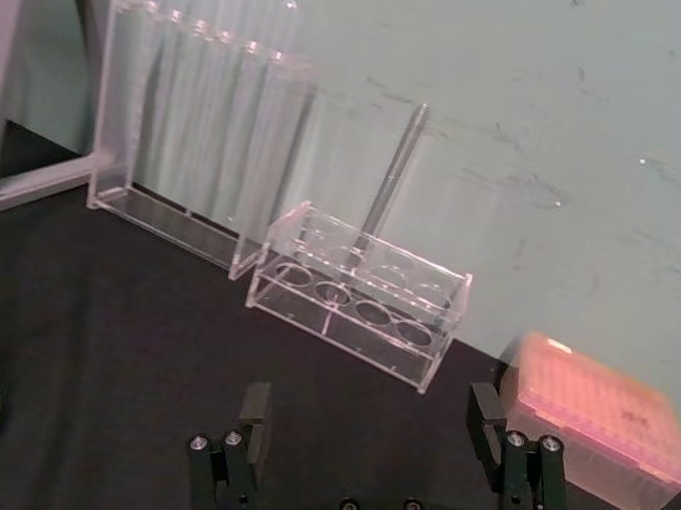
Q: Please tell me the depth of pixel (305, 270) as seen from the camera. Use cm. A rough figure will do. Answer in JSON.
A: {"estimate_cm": 43}
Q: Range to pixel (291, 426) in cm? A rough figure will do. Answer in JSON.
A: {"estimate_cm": 31}
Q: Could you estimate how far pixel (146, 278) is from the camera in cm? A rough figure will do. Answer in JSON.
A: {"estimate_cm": 38}
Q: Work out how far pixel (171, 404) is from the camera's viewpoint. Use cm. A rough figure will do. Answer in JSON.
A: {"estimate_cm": 29}
